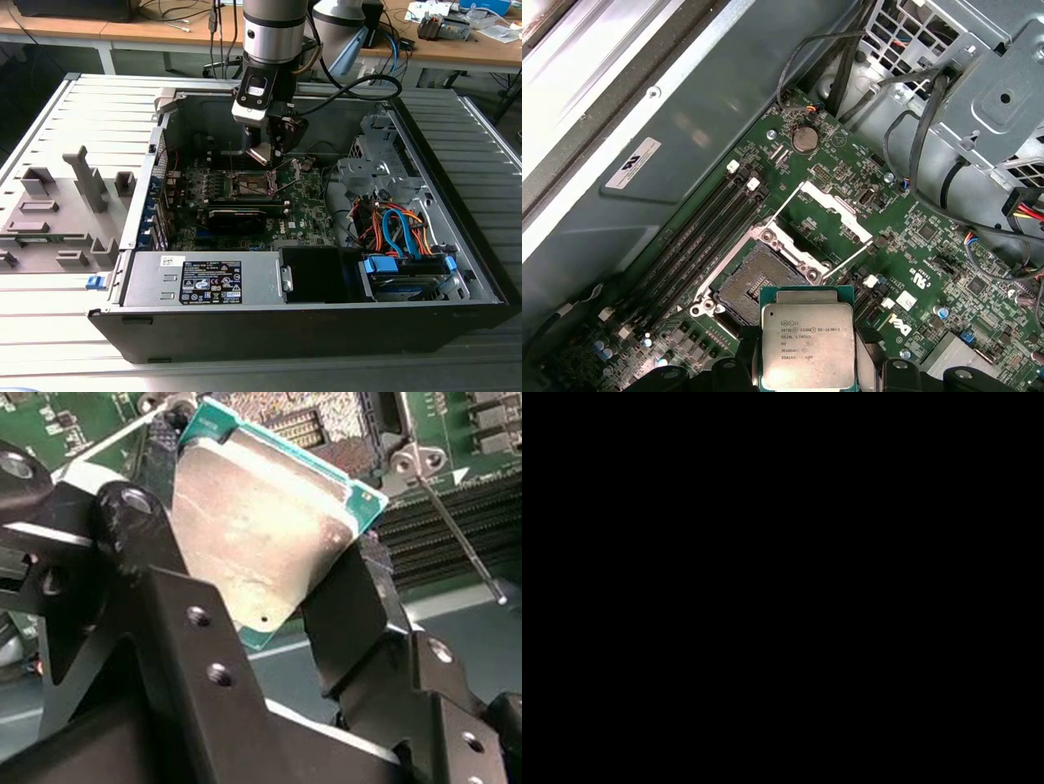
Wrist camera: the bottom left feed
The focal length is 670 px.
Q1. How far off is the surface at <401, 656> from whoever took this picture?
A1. It's about 12.3 cm away.

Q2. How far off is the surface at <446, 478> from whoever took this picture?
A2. It's about 26.4 cm away.

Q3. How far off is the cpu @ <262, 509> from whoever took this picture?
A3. It's about 14.1 cm away.

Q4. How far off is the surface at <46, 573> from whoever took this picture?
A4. It's about 11.2 cm away.

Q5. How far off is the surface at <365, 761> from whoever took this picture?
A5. It's about 9.4 cm away.

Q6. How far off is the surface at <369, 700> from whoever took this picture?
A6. It's about 12.4 cm away.

